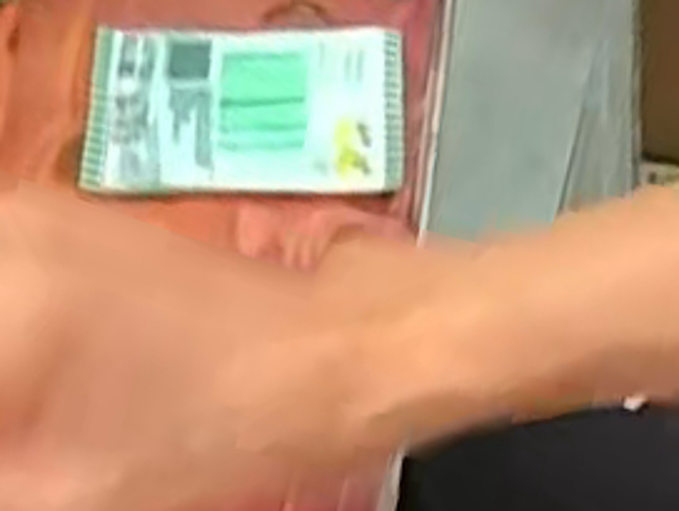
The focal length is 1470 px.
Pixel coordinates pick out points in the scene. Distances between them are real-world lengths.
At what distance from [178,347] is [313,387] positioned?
0.105 ft

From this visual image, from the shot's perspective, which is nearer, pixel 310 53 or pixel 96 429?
pixel 96 429

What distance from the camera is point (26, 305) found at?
0.305m

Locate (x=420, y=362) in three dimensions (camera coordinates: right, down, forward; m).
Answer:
(0.018, 0.024, 0.331)

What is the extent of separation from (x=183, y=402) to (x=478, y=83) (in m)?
0.938

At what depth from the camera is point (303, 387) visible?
32.5cm

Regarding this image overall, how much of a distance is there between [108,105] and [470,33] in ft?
2.469

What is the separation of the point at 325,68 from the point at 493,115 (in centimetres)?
74.0

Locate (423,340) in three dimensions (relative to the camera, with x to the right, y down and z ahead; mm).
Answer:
(19, 19, 330)

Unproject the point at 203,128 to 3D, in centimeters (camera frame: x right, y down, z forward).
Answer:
(-4.5, -4.2, 49.4)

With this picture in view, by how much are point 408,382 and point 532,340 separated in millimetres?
30

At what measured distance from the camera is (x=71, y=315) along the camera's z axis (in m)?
0.308

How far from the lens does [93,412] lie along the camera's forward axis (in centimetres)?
31.4

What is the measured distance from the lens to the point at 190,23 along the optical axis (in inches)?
21.02

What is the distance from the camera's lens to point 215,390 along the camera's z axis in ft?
1.048

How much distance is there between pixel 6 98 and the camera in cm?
51.2

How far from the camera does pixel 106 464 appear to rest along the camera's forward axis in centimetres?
31.7

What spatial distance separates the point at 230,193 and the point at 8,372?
0.605 feet

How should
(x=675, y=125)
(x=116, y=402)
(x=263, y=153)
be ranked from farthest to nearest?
1. (x=675, y=125)
2. (x=263, y=153)
3. (x=116, y=402)

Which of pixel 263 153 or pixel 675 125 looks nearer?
pixel 263 153

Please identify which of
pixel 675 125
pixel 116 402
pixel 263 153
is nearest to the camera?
pixel 116 402

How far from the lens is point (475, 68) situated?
1228 mm
